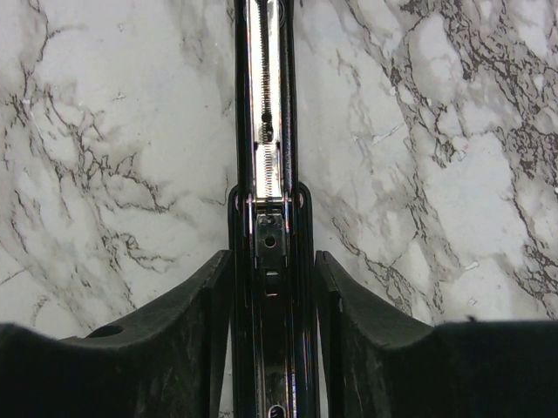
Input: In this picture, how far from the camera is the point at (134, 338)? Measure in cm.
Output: Its depth is about 6.6 centimetres.
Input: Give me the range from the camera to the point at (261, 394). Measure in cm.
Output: Close to 15.0 centimetres.
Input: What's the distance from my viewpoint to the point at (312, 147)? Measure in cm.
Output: The camera is 17.4 centimetres from the point at (312, 147).
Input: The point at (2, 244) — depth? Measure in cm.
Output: Estimated at 18.0 centimetres.
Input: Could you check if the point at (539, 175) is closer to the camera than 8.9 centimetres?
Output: no
